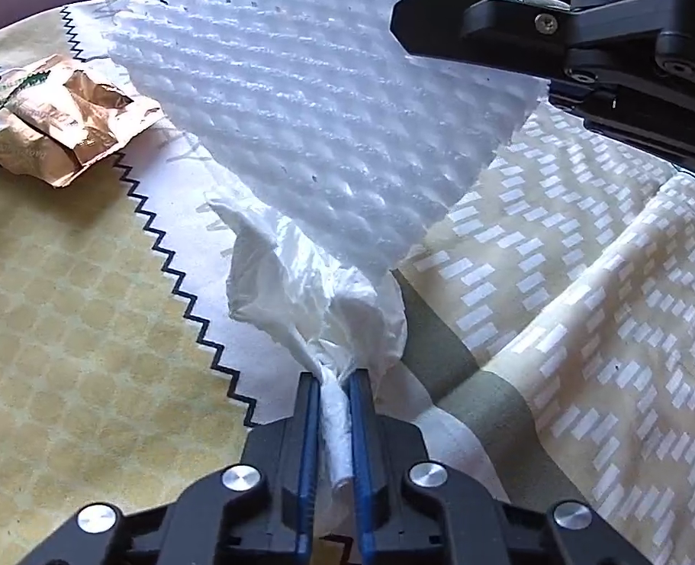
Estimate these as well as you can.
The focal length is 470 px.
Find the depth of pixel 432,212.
109 mm
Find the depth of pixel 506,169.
223 mm
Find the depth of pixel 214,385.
127 mm
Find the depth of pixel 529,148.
241 mm
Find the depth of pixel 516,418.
135 mm
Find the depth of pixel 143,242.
150 mm
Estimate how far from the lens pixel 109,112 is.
179 mm
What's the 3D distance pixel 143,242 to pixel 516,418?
135 mm
